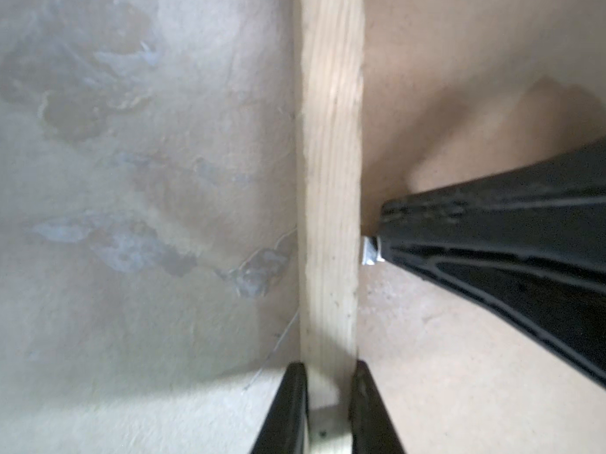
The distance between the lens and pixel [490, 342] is 11.1 centimeters.
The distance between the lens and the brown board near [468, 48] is 8.1 centimeters.
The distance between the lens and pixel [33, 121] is 7.9 centimeters.
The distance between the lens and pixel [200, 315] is 9.9 centimeters.
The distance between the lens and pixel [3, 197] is 8.4 centimeters.
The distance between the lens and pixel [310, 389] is 8.7 centimeters.
